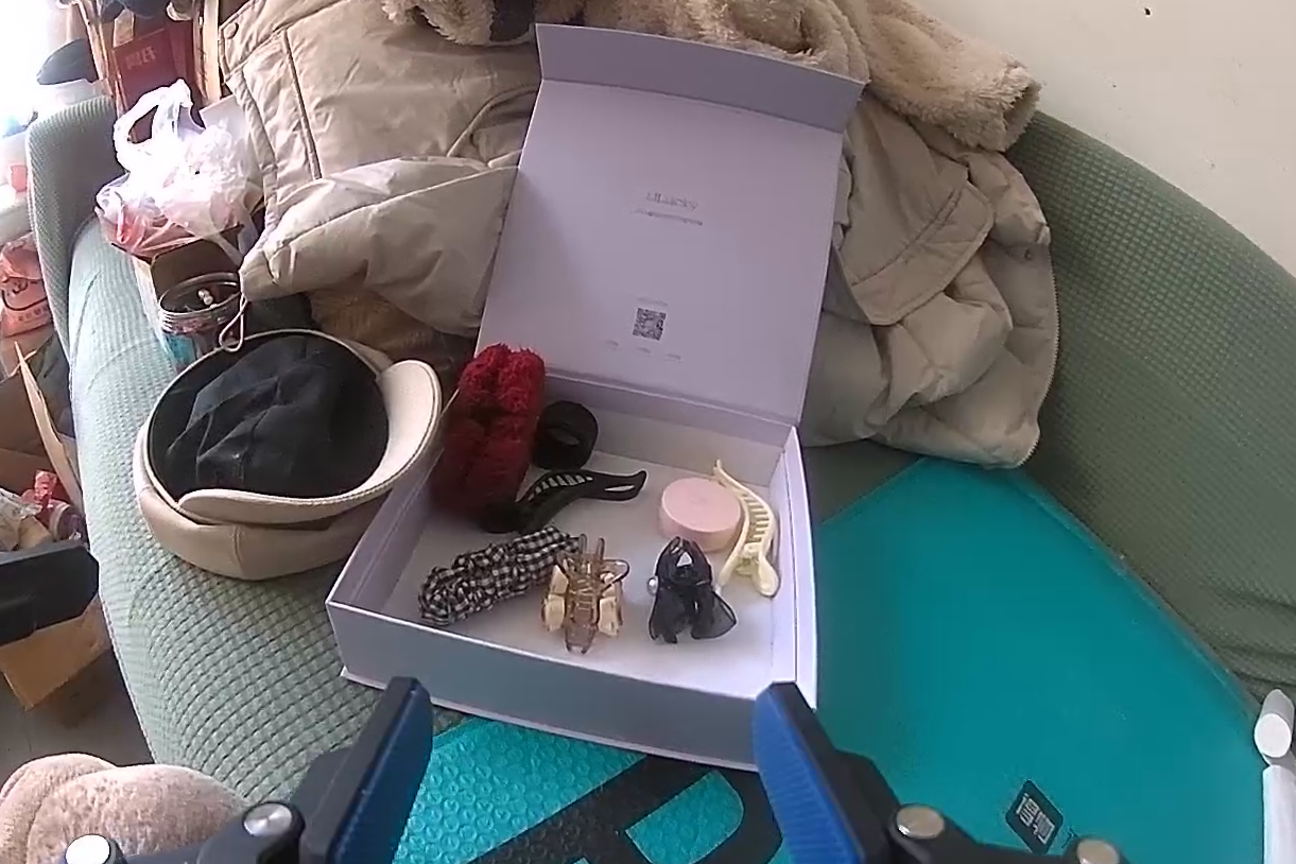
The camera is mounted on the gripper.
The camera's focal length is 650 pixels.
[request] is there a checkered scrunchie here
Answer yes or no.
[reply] yes
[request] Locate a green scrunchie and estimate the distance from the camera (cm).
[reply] There isn't a green scrunchie in this view.
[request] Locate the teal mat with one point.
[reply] x=968, y=688
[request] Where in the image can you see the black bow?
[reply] x=684, y=598
